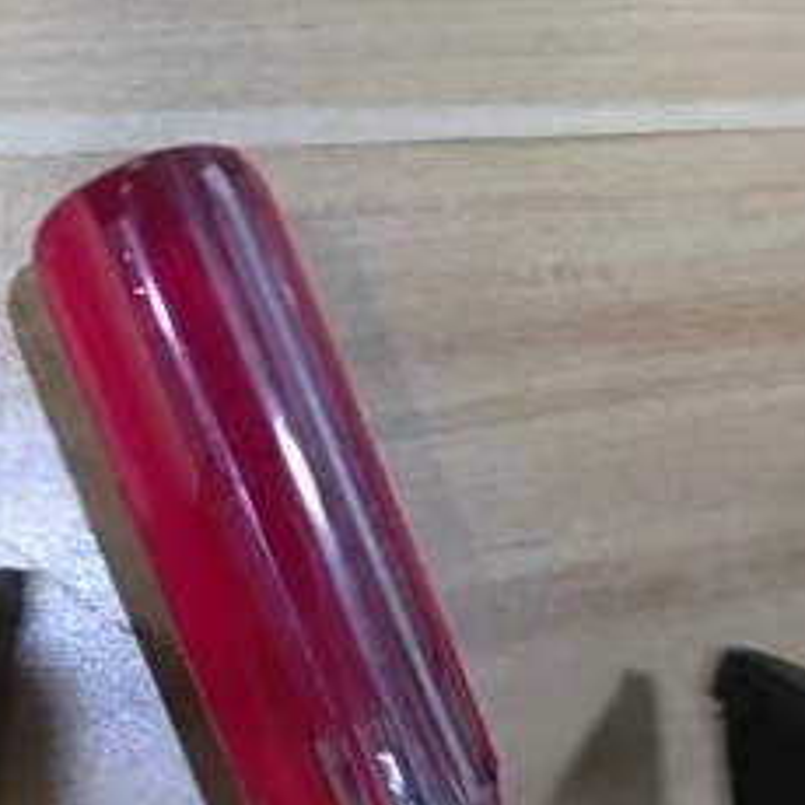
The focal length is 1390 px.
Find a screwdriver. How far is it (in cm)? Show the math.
Position in the image: (271, 589)
Endpoints: (199, 695), (436, 601)
Size in pixels = √((436 - 199)² + (695 - 601)²) = 255 px
Physical size ≈ 2.0 cm
Distance from the camera = focal length × physical size / size in pixels = 1390 × 2.0 / 255 = 10.9 cm
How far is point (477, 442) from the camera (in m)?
0.135
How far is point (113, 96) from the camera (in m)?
0.132
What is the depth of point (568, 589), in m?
0.134
